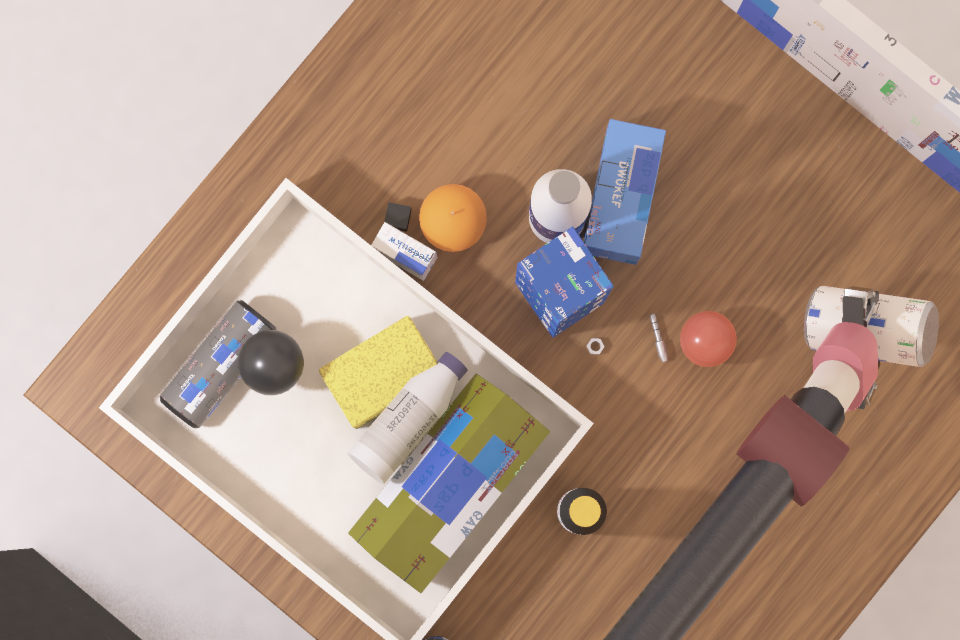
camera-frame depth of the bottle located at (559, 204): 2.25 metres
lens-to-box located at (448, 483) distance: 2.34 metres
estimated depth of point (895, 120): 2.40 metres
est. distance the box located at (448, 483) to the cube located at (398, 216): 0.29 metres
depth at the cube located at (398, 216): 2.44 metres
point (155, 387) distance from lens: 2.44 metres
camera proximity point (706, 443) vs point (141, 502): point (706, 443)
